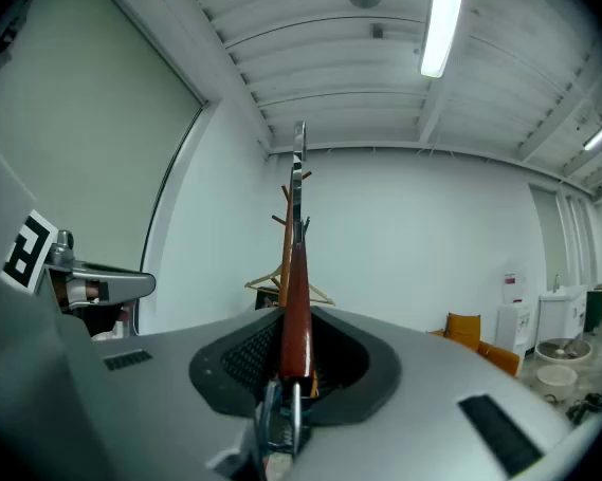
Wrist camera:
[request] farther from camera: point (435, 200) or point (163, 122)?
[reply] point (435, 200)
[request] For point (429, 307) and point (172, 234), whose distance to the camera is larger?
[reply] point (429, 307)
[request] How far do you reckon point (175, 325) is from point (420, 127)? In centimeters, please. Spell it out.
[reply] two hundred ninety-three centimetres
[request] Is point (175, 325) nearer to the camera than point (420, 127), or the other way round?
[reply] point (175, 325)
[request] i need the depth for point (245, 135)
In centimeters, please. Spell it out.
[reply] one hundred fifty-two centimetres
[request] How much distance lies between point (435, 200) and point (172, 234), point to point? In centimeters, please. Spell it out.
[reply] two hundred forty-one centimetres
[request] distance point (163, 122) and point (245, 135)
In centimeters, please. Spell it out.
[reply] eighty-nine centimetres
